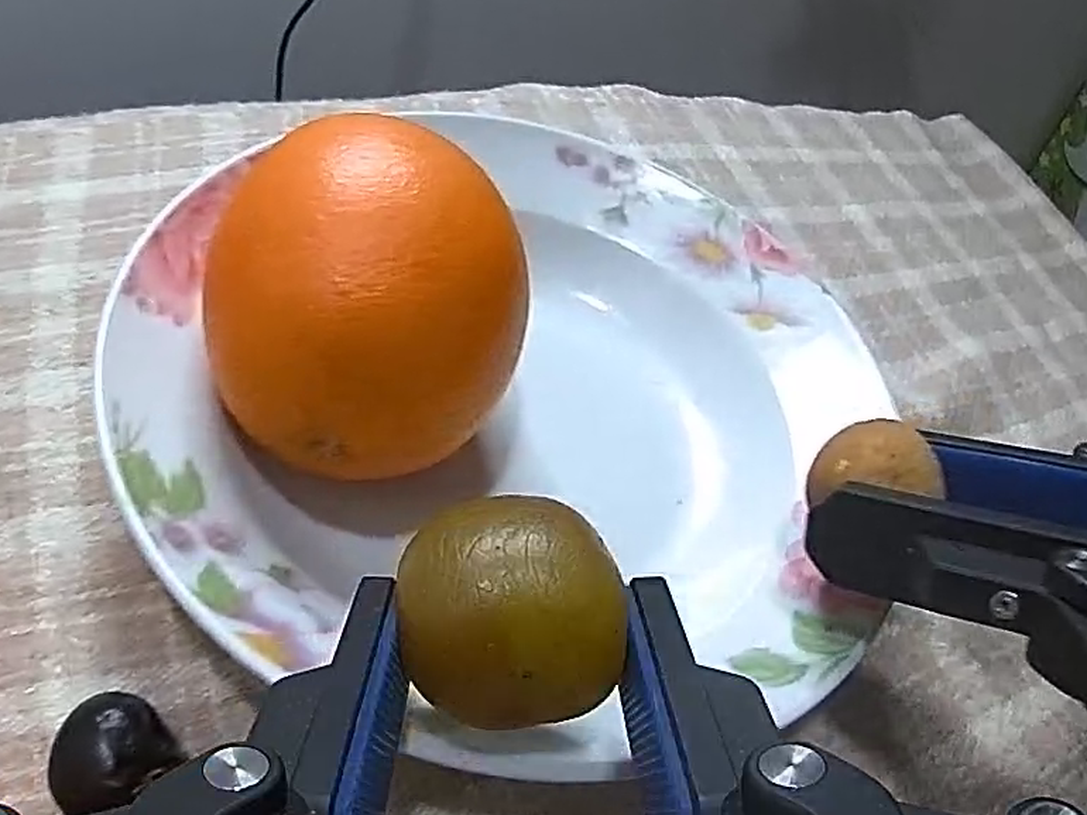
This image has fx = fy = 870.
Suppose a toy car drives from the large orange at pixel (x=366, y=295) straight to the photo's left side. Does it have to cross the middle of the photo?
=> no
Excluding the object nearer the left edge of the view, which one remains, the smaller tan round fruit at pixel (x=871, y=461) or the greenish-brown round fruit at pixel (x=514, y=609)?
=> the smaller tan round fruit
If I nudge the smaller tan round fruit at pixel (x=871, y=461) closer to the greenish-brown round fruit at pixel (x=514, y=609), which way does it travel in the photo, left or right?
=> left
